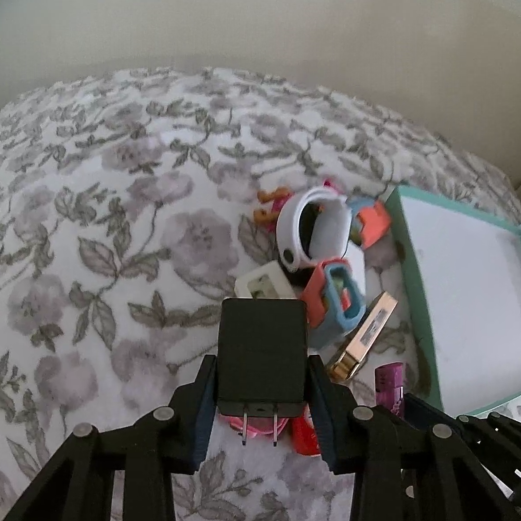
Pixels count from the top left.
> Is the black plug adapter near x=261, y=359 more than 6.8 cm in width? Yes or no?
no
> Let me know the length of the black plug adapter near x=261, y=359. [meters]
It's about 0.056 m long.
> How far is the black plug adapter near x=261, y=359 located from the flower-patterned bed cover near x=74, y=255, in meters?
approx 0.201 m
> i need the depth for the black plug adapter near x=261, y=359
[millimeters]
That's 115 mm.
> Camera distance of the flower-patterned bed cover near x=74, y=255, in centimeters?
That's 20.5 cm.
